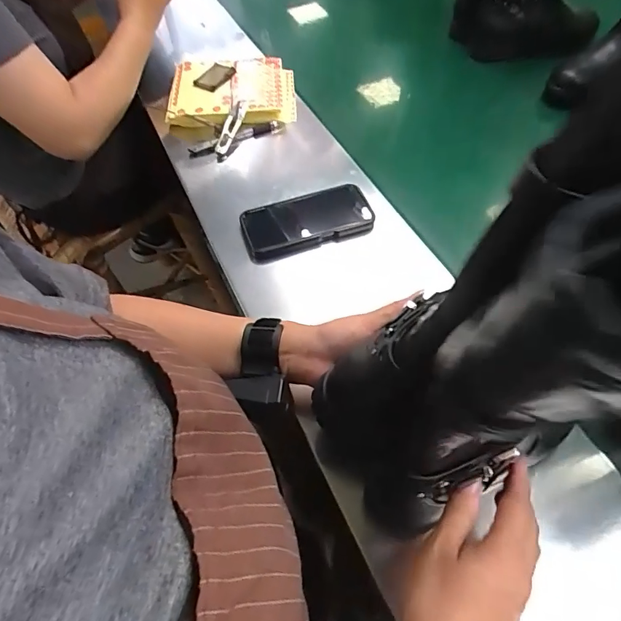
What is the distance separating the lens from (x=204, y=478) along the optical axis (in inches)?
9.83

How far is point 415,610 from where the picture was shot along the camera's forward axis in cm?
26.0

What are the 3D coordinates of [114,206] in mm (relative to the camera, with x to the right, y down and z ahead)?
(-444, -235, 1026)

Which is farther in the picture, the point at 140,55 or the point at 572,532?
the point at 140,55

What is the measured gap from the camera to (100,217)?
1015 millimetres

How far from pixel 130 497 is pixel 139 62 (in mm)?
702

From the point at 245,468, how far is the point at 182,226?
0.951 metres

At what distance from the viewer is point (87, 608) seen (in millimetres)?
171

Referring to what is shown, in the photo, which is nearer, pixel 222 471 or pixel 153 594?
pixel 153 594

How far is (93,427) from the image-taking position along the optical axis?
21.3cm

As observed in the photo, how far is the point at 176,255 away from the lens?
4.504ft

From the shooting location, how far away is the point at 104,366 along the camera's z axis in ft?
0.818

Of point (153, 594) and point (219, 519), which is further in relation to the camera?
point (219, 519)

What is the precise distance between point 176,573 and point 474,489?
209 mm

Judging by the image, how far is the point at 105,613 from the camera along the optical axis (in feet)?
0.565

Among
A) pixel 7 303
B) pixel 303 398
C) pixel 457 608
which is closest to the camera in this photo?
pixel 7 303

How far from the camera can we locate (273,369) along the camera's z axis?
1.342 feet

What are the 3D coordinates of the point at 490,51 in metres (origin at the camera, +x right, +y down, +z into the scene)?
(0.350, -0.504, 0.884)

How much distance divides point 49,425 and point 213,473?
0.093 metres

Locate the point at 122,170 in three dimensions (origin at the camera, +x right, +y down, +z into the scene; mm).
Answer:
(-420, -314, 1015)

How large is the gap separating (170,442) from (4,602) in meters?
0.098

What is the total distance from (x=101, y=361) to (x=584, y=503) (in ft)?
2.020

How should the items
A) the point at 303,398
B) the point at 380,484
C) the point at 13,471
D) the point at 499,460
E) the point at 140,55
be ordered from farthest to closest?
the point at 140,55
the point at 303,398
the point at 380,484
the point at 499,460
the point at 13,471
